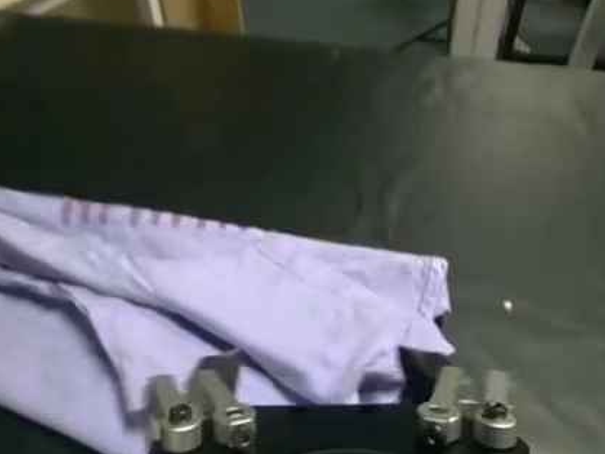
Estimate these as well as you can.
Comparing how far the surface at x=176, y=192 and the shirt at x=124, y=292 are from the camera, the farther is the surface at x=176, y=192.
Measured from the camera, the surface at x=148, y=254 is 35 cm away.
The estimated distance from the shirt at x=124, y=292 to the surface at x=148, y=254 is 5 cm.
